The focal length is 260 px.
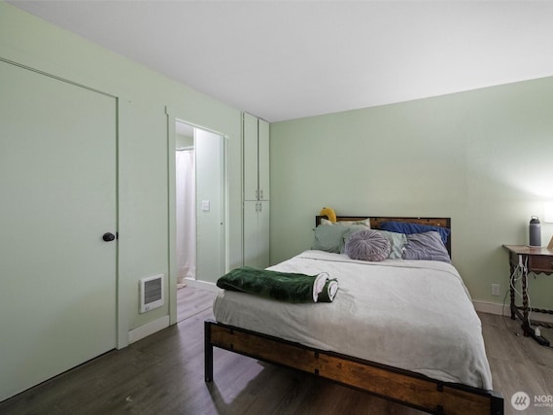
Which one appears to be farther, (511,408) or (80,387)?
(80,387)

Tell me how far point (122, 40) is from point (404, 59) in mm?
2360

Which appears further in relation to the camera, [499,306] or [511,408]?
[499,306]

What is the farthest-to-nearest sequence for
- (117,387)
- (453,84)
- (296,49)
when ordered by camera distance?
1. (453,84)
2. (296,49)
3. (117,387)

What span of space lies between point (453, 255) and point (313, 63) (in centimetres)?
263

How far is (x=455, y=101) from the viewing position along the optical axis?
9.51 ft

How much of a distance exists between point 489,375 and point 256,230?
10.1 feet

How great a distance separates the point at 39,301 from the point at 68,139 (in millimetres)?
1160

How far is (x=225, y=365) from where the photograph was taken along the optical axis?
197 cm

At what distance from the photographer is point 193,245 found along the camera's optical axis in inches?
161

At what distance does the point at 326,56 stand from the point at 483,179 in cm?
220

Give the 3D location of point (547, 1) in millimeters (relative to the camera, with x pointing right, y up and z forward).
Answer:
(1753, 1330, 1575)

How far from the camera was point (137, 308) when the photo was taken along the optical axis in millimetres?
2435

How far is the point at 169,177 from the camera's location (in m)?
2.69

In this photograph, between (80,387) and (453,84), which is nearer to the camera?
(80,387)

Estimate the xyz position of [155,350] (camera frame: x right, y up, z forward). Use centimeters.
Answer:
(-102, -121, 224)

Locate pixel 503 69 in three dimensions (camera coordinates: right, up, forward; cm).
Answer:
(220, 133, 238)

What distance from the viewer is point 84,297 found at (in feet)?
6.82

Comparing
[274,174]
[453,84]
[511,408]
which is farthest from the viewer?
[274,174]

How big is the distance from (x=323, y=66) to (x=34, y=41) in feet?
7.10

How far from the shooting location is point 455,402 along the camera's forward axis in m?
1.09

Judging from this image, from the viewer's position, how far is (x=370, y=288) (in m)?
1.77

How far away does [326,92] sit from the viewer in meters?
2.98
